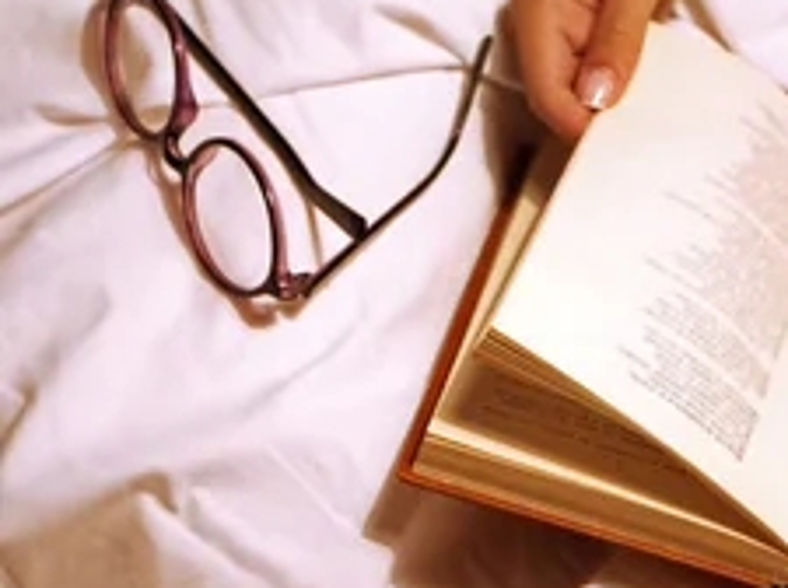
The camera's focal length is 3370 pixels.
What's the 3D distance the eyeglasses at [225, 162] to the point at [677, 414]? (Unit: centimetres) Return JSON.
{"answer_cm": 18.4}
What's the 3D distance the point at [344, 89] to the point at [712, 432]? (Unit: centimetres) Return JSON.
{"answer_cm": 19.1}
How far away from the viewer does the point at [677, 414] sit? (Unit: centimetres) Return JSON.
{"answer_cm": 108.1}
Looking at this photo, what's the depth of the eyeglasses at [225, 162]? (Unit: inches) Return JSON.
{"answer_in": 45.1}
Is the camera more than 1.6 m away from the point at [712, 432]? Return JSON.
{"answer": false}
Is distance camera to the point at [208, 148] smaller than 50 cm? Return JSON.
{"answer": false}
